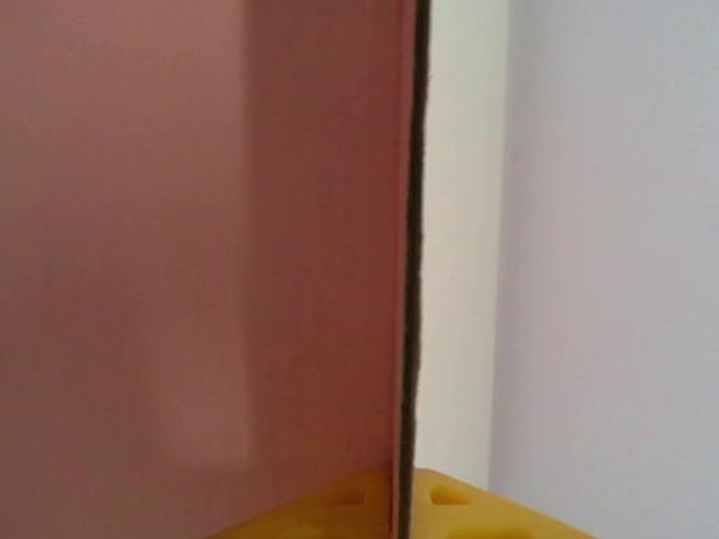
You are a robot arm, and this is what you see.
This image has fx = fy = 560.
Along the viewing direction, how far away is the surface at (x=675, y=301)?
48.8 cm
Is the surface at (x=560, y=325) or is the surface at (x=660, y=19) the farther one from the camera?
The surface at (x=560, y=325)
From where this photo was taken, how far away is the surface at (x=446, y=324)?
40.3 cm
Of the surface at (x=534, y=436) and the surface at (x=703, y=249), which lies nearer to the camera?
The surface at (x=703, y=249)
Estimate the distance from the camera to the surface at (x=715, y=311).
47.3 cm
